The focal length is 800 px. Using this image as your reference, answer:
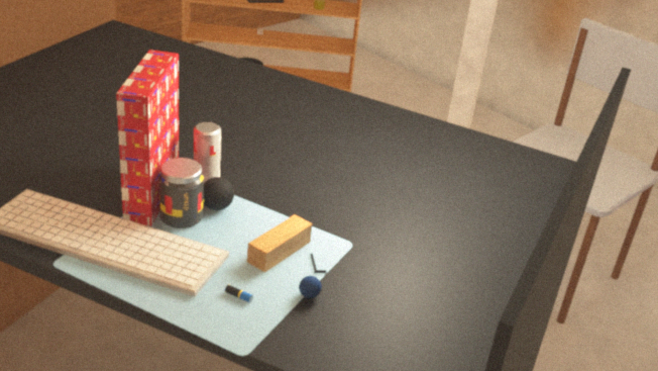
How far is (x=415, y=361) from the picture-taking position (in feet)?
4.233

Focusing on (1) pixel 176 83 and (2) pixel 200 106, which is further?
(2) pixel 200 106

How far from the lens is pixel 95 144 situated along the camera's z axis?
5.826ft

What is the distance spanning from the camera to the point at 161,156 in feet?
5.054

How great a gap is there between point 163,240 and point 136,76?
0.980 ft

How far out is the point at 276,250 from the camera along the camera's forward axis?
4.746 feet

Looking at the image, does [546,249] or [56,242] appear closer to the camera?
[546,249]

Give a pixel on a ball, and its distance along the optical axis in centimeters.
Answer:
(217, 193), 156.0 centimeters

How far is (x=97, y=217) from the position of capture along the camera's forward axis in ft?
4.966

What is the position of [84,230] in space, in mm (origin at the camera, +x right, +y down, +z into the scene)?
(-446, 83, 1475)

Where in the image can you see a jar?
[181,193]

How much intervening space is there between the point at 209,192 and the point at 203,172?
8.6 centimetres

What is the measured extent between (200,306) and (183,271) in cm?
8.2

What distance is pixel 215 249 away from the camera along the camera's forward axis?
1466mm

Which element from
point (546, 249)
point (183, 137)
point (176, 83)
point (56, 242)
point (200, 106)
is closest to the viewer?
point (546, 249)

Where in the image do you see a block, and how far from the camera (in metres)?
(279,243), 1.453 metres

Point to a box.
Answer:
(147, 132)

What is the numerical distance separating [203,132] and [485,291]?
62.7 centimetres

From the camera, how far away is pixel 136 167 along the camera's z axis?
1.469m

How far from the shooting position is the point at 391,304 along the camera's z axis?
4.612 ft

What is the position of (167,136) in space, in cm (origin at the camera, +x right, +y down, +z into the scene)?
(-31.2, -9.3, 156.0)
